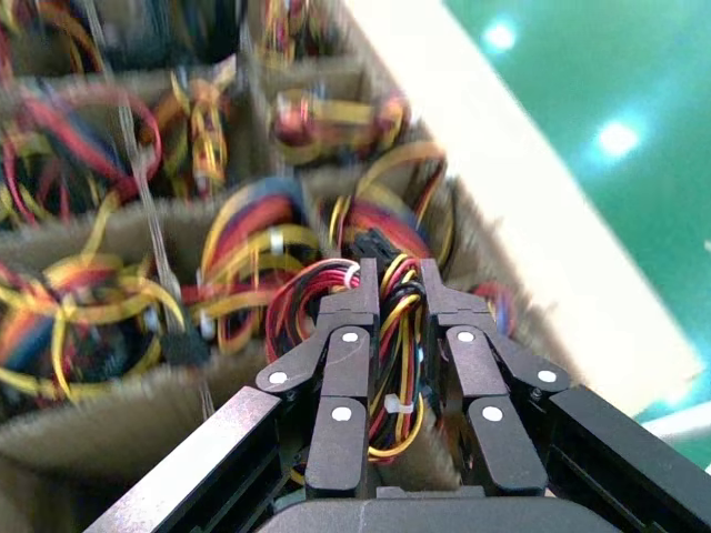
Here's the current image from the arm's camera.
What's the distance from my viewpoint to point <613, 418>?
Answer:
86 mm
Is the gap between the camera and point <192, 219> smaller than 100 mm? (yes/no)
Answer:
no
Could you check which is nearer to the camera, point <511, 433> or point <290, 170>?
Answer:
point <511, 433>
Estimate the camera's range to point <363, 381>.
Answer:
95 mm
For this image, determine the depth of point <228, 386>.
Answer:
212 mm
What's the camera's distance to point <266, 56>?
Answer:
306 mm
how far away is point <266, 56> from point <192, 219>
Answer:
127 mm
